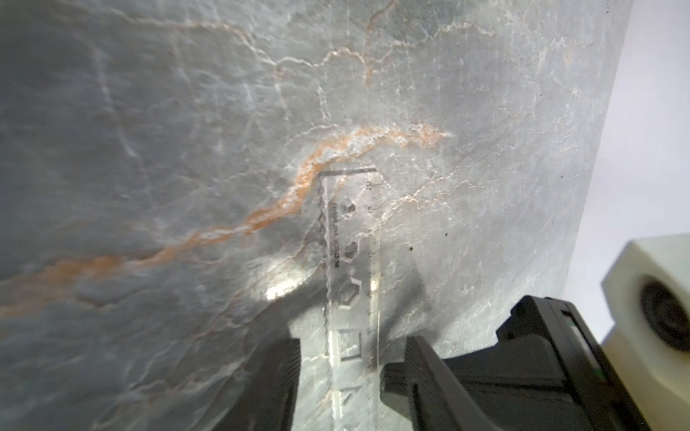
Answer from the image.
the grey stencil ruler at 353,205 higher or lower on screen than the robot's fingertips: higher
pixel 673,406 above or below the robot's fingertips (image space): below
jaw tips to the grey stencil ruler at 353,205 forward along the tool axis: 1.3 inches
